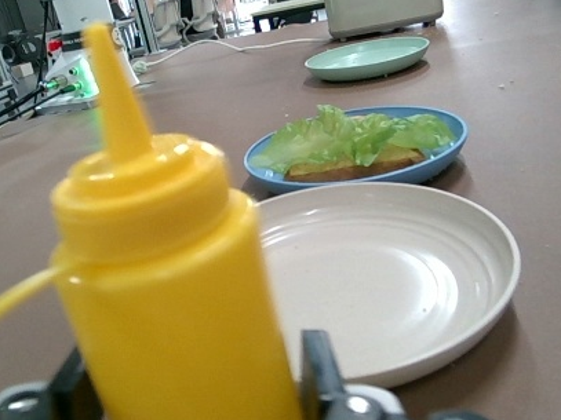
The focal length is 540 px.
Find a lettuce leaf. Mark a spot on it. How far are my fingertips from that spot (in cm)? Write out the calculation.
Where the fingertips would meet: pixel (208, 355), depth ≈ 16.4 cm
Lettuce leaf: pixel (330, 138), depth ≈ 46.3 cm
Forward = object depth − fingertip depth = 46.3 − 16.4 = 29.9 cm
Right of the fingertips ≈ 8.6 cm
Down from the fingertips ≈ -8.0 cm
Straight-line distance = √(forward² + right² + down²) = √(29.9² + 8.6² + (-8.0)²) = 32.1 cm
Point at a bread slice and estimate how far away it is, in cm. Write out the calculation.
Position in the image: (394, 159)
Edge pixels: (286, 179), (420, 152)
Span in pixels = √((420 − 286)² + (179 − 152)²) = 137 px
Actual span ≈ 11.1 cm
Depth = focal length × actual span / span in pixels = 540 × 11.1 / 137 = 43.8 cm
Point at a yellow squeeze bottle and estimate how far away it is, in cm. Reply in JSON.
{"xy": [161, 277], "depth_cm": 9.6}
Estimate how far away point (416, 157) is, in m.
0.429
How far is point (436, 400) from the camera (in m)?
0.224
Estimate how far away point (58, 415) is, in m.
0.118
